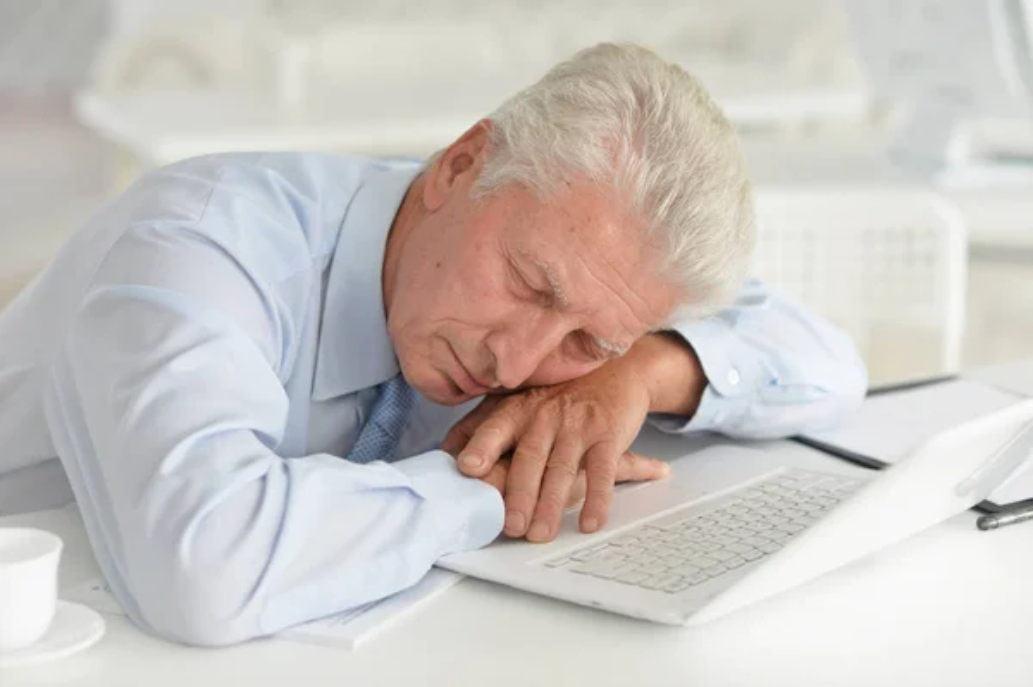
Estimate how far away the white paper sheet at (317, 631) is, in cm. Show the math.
Opposite edges: (62, 594), (455, 584)
True size ≈ 30.1 cm
Size in pixels = √((455 − 62)² + (594 − 584)²) = 393 px
Focal length ≈ 1430 px
Distance = focal length × true size / size in pixels = 1430 × 30.1 / 393 = 109.5 cm
